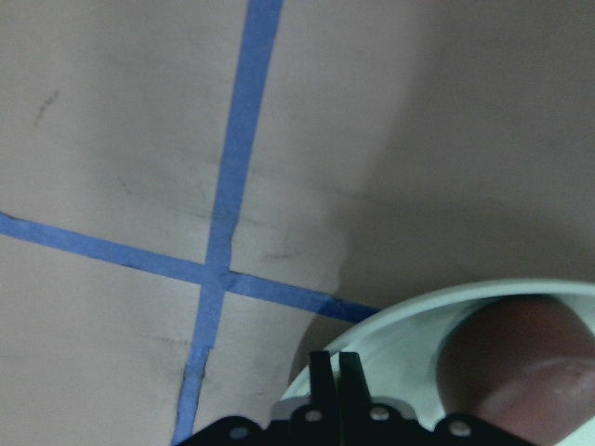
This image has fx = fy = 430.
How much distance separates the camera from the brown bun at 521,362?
138 mm.
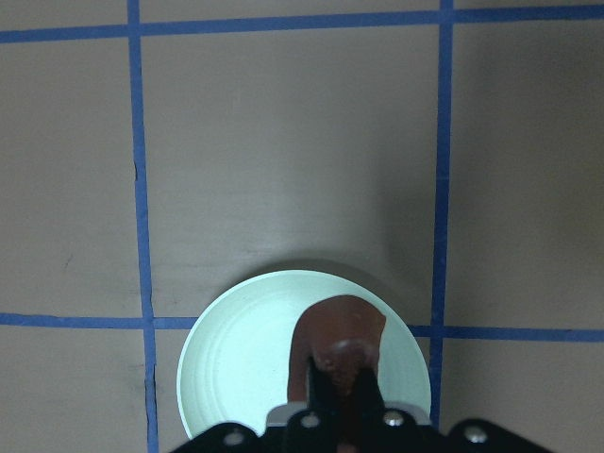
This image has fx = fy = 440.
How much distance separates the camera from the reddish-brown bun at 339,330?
157 mm.
